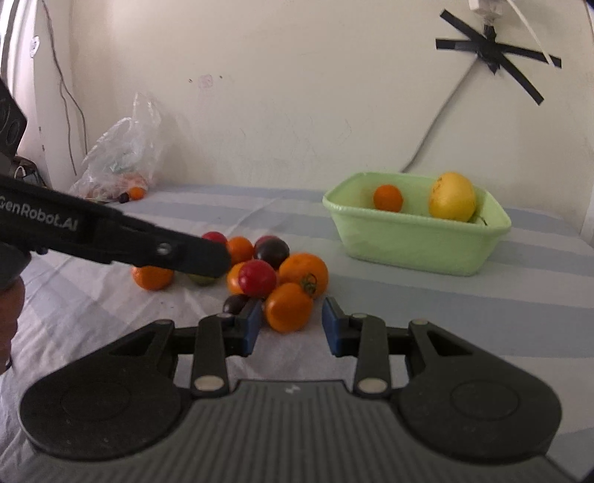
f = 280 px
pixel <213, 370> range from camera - 63 mm
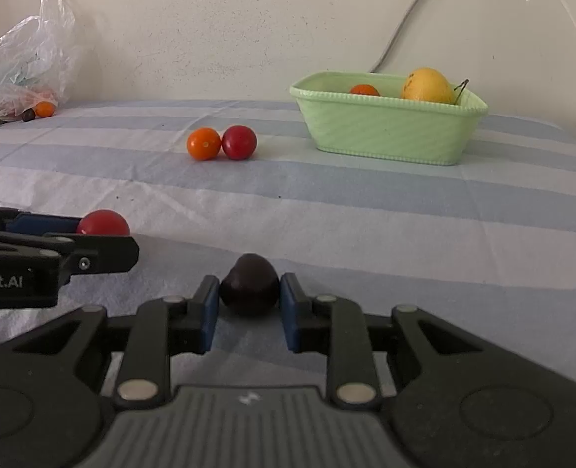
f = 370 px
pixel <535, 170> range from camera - 283 mm
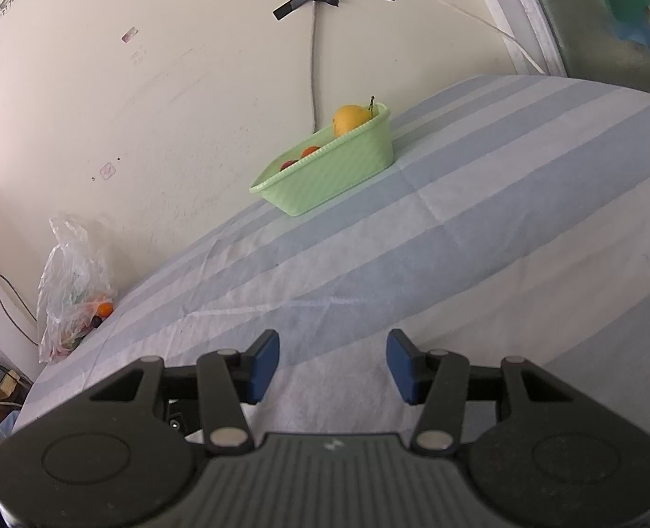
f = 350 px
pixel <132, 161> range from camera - 550 mm
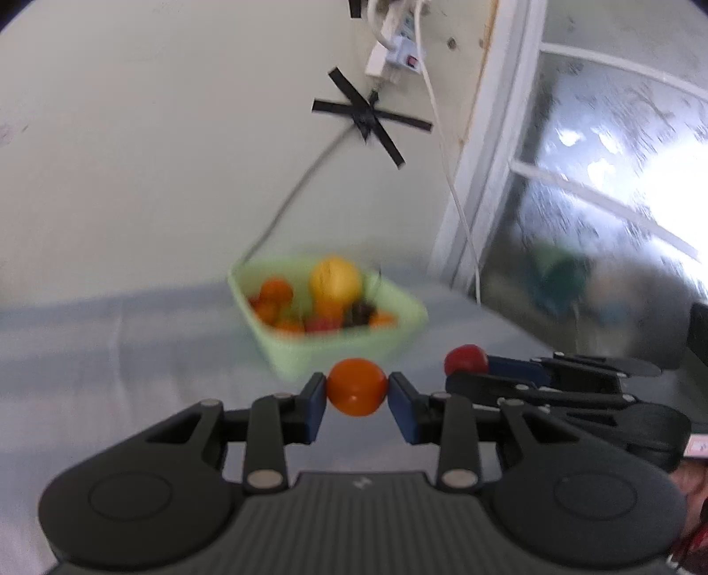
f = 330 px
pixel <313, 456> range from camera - 213 mm
